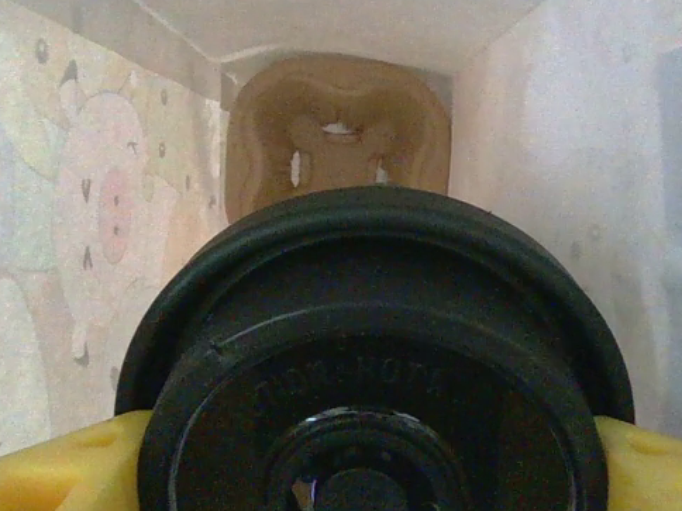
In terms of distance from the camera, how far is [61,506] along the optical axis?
0.066 metres

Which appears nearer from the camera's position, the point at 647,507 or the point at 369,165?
the point at 647,507

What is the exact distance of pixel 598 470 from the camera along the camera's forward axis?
0.244 ft

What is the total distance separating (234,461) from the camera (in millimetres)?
77

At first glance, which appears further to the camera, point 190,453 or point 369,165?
point 369,165

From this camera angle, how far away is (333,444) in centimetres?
7.3

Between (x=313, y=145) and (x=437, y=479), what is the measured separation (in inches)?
9.58

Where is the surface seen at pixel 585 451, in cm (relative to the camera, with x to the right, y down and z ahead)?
(3.3, 2.6, 7.3)

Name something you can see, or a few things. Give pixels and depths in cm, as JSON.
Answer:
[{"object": "tan moulded-pulp carrier tray", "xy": [338, 134], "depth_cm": 29.8}, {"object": "black round lid", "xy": [372, 359], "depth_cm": 7.3}]

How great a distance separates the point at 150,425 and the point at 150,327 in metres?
0.018

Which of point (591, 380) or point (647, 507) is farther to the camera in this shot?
point (591, 380)

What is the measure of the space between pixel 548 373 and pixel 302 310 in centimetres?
3.3

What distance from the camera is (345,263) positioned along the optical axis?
80 millimetres

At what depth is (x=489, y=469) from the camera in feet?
0.248

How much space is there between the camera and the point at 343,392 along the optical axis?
0.074m

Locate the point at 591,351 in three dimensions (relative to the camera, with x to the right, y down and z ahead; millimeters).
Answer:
(40, 15, 86)

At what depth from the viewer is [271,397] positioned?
7.5cm

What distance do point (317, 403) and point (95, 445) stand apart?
0.034 m
